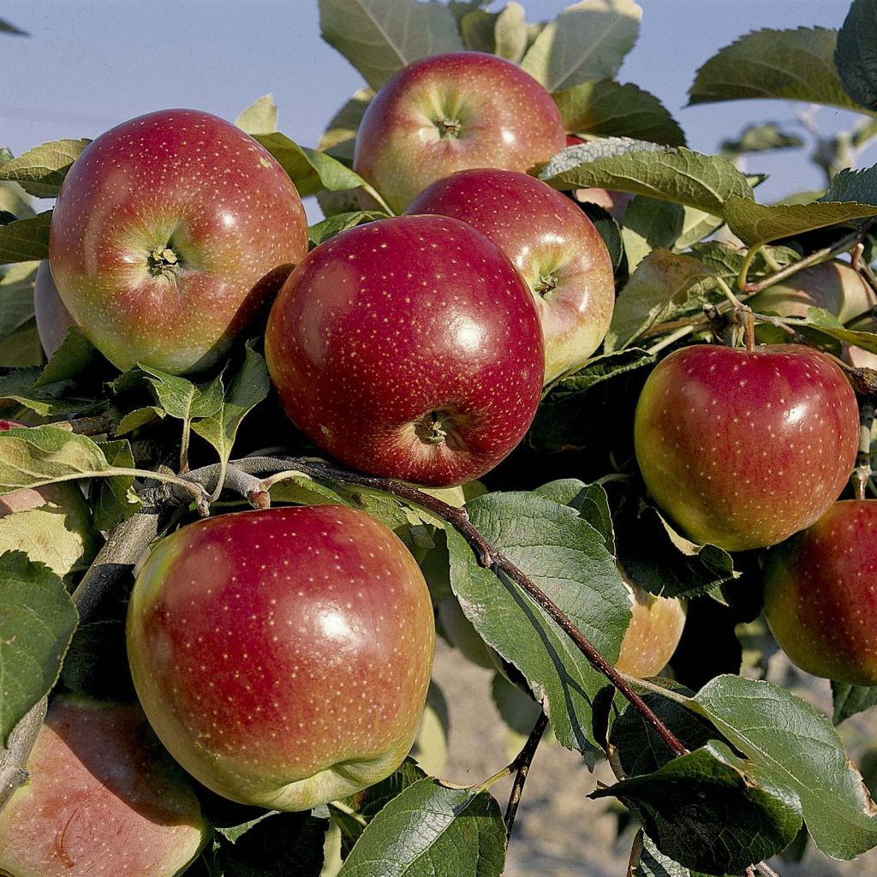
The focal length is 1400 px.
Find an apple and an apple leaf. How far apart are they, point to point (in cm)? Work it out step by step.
Apple: pixel (283, 653), depth ≈ 33.4 cm
Apple leaf: pixel (563, 582), depth ≈ 38.3 cm
Offset across the image ≈ 7.2 cm
Depth offset = 38.3 − 33.4 = 4.9 cm
Distance = √(offset across the image² + depth offset²) = √(7.2² + 4.9²) = 8.7 cm
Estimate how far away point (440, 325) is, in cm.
36.1
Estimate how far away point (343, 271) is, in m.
0.37
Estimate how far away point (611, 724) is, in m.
0.38
